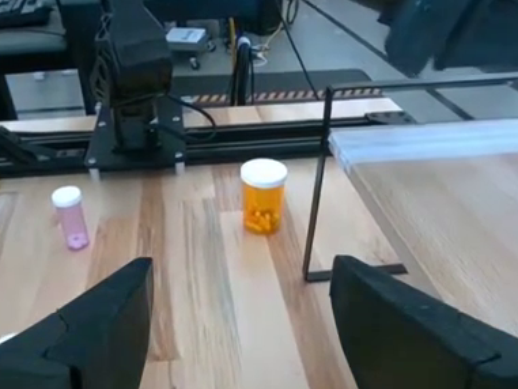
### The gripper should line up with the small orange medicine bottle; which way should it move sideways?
Right.

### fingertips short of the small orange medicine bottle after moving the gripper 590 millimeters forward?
Nope.

